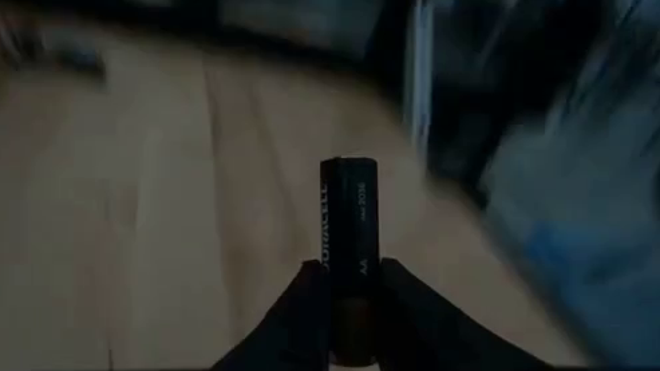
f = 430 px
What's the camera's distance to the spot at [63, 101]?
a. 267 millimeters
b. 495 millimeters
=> a
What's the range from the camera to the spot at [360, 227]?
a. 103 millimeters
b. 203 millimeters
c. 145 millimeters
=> a
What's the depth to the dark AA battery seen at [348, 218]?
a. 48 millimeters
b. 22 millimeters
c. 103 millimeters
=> c
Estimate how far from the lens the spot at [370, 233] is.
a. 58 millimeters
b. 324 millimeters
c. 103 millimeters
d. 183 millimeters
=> c
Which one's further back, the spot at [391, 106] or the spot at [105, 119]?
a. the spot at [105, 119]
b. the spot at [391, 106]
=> b
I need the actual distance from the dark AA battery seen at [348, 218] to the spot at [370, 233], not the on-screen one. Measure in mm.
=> 6 millimeters
